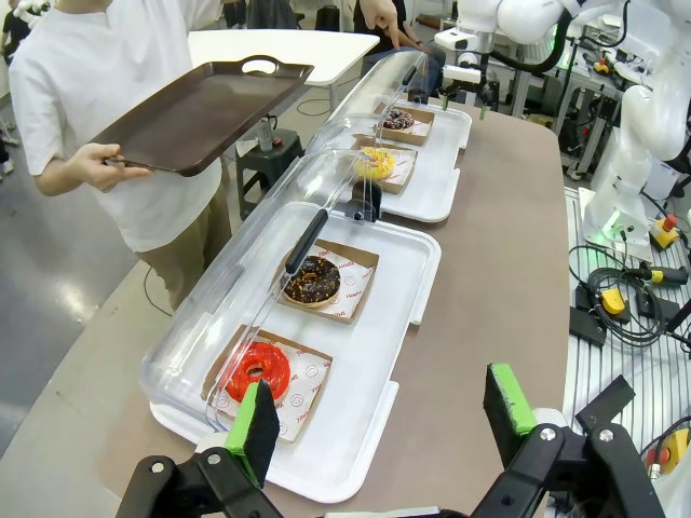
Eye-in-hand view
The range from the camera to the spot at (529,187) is 80 centimetres.
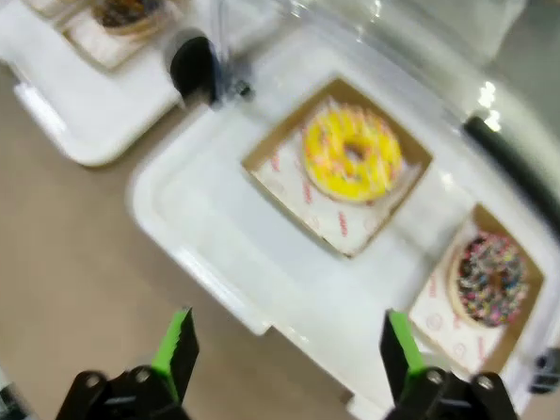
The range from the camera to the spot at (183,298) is 30 centimetres.
